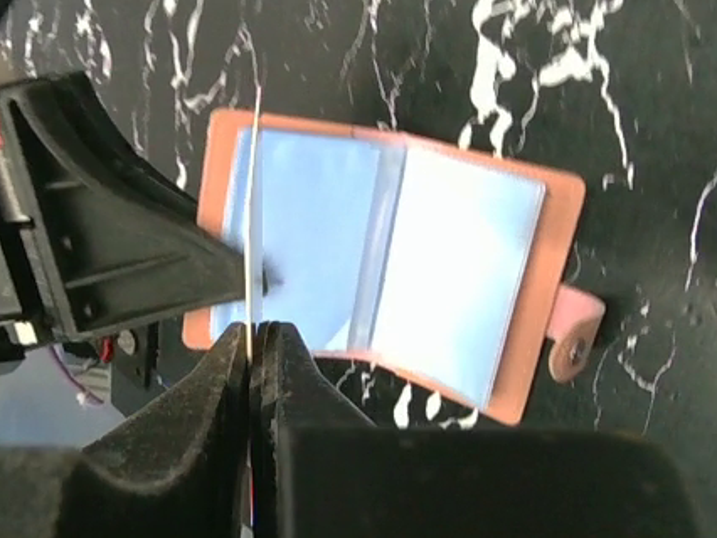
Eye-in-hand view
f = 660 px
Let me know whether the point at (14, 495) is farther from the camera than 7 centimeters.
no

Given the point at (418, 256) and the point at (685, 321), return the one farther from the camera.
point at (418, 256)

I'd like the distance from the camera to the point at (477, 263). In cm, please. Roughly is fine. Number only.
27

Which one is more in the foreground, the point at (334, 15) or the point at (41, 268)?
point at (41, 268)

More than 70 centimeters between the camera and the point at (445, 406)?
no

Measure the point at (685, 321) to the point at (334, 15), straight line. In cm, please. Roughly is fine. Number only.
20

